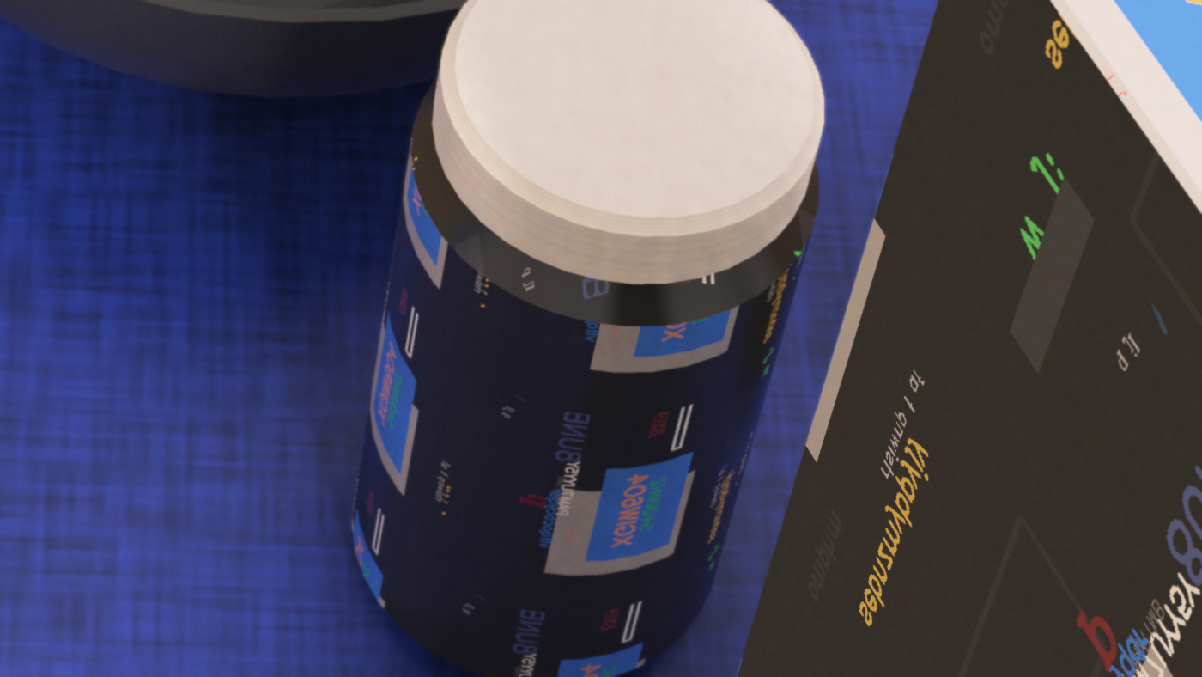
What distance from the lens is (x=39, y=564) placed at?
69.3cm

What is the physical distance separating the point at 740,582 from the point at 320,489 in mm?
75

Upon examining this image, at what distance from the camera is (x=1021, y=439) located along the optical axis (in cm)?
42.5

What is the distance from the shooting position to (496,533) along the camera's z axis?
0.65m

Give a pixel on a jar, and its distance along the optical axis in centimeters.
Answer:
(583, 324), 61.0 centimeters

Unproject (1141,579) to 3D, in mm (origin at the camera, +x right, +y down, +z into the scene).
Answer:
(54, 24, 410)

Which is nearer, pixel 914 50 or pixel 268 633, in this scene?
pixel 268 633

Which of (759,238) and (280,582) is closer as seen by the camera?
(759,238)

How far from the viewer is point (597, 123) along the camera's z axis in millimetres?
607

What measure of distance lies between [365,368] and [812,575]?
0.26m

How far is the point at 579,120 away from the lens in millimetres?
607

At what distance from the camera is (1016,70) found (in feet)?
1.33

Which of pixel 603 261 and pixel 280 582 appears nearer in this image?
pixel 603 261

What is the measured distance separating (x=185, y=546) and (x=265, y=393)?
0.04 metres

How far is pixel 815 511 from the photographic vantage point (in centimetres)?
47.6

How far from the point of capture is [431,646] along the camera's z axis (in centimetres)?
68.5

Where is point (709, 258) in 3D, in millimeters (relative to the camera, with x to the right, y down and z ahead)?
(16, -12, 606)

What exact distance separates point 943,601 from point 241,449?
0.28m
